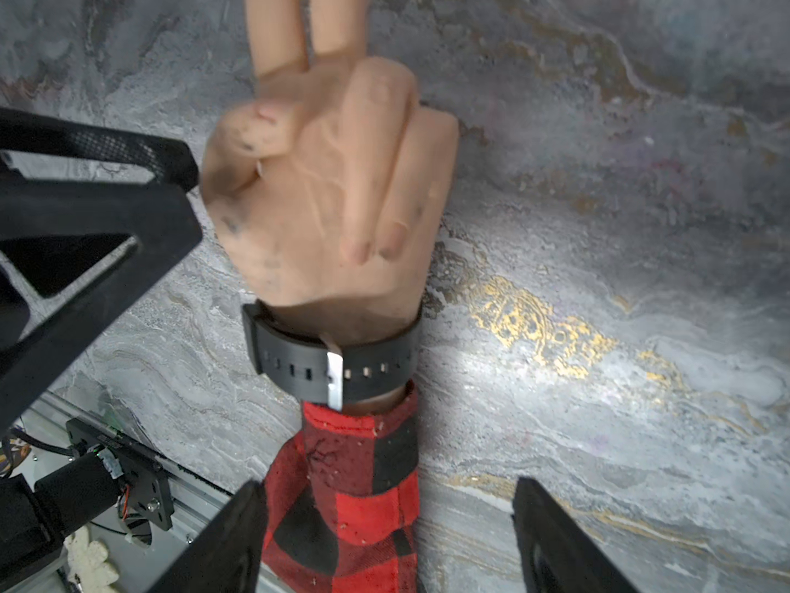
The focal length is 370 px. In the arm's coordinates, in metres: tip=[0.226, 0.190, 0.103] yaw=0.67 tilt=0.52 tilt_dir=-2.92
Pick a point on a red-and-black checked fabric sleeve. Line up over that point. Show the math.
Red-and-black checked fabric sleeve: pixel (341, 479)
Where the gripper would land: (487, 359)
Error right in the image ≈ -0.048 m
Error up in the image ≈ -0.041 m
Image right, in the arm's axes = (cos(yaw), sin(yaw)) = (cos(0.67), sin(0.67)) = (0.784, 0.621)
Image up, in the arm's axes = (-sin(yaw), cos(yaw)) = (-0.621, 0.784)
Move = error right × image right + error up × image up = -0.048 × (0.784, 0.621) + (-0.041) × (-0.621, 0.784) = (-0.012, -0.062) m
Target = tip + move = (0.226, 0.190) + (-0.012, -0.062) = (0.214, 0.128) m
Distance to move = √((-0.012)² + (-0.062)²) = 0.063 m
Lined up already (within 0.02 m)? 0.063 ≥ 0.02, so no
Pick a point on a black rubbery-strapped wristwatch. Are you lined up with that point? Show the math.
Black rubbery-strapped wristwatch: pixel (330, 376)
Where the gripper would land: (487, 359)
Error right in the image ≈ -0.037 m
Error up in the image ≈ 0.015 m, after correcting for the viewing angle (in raw pixels, the point is below the landing spot)
Image right, in the arm's axes = (cos(yaw), sin(yaw)) = (cos(0.67), sin(0.67)) = (0.784, 0.621)
Image up, in the arm's axes = (-sin(yaw), cos(yaw)) = (-0.621, 0.784)
Move = error right × image right + error up × image up = -0.037 × (0.784, 0.621) + 0.015 × (-0.621, 0.784) = (-0.038, -0.011) m
Target = tip + move = (0.226, 0.190) + (-0.038, -0.011) = (0.188, 0.179) m
Distance to move = √((-0.038)² + (-0.011)²) = 0.040 m
Lined up (within 0.02 m)? 0.040 ≥ 0.02, so no
